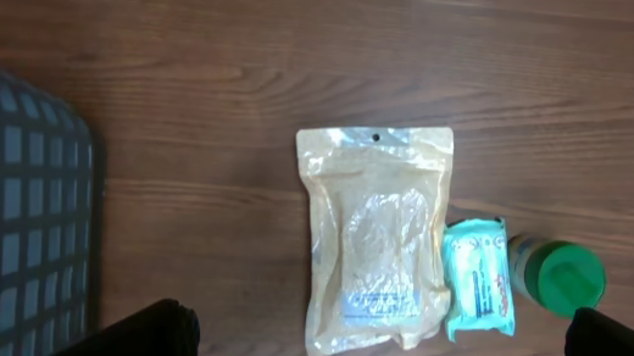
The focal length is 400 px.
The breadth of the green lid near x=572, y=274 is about 6 cm.
